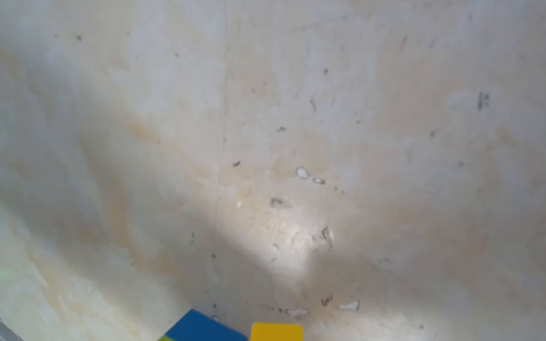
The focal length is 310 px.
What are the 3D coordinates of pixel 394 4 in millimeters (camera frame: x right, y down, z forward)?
(32, -39, 85)

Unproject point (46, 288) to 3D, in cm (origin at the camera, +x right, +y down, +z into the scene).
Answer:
(-15.2, 7.5, 19.9)

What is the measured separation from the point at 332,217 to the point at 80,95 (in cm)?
12.3

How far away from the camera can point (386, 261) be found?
9.8 cm

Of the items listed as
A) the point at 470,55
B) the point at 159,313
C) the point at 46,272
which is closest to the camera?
the point at 470,55

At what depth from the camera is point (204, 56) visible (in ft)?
0.368

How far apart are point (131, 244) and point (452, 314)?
0.467ft

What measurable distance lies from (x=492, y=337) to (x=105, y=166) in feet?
0.544

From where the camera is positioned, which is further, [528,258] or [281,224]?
[281,224]

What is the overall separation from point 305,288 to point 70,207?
0.136 m

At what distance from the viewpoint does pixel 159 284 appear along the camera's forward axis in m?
0.149

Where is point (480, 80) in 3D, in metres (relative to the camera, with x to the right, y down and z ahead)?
(0.052, -0.020, 0.080)

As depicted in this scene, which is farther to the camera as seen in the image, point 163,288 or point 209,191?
point 163,288

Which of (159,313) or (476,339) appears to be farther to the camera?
(159,313)

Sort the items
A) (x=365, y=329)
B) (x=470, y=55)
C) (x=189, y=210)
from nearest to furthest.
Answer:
(x=470, y=55), (x=365, y=329), (x=189, y=210)

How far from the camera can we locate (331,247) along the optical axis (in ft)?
0.347

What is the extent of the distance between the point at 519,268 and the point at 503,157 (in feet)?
0.099

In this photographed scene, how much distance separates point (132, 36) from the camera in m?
0.124

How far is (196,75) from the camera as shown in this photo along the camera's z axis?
115 mm

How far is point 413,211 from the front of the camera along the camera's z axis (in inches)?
3.61

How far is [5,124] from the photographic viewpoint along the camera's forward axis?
17.3cm

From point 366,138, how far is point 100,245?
0.148 m

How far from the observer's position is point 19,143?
172 mm
